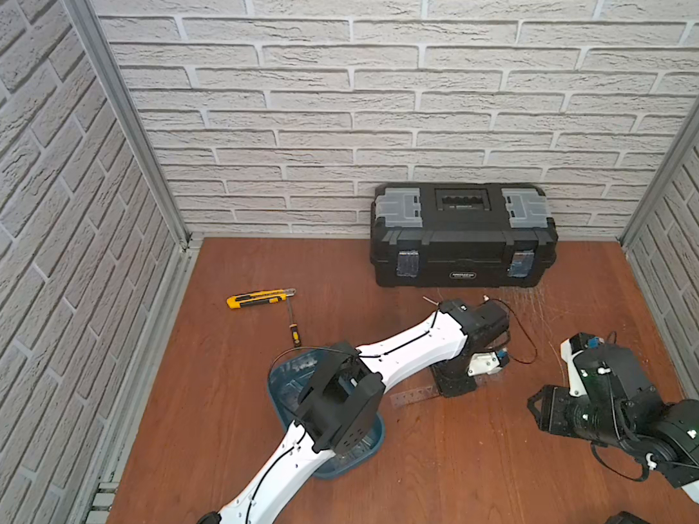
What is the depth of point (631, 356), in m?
0.538
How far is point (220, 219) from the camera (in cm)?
123.0
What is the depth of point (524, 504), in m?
0.822
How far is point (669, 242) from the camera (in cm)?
110.0
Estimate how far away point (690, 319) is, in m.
1.018
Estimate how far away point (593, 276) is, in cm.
116.5
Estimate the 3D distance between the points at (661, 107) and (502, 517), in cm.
88.2
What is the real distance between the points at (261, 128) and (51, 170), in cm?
41.1
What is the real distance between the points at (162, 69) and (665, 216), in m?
1.159
